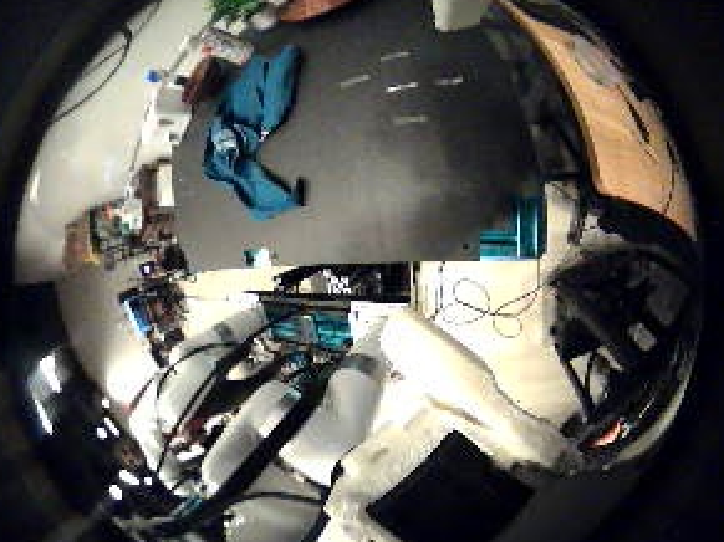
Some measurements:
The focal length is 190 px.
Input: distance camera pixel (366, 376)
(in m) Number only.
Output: 0.269
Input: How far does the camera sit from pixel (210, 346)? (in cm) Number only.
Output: 37.6
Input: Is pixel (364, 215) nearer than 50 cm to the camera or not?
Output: Yep.
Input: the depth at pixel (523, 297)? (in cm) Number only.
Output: 87.3
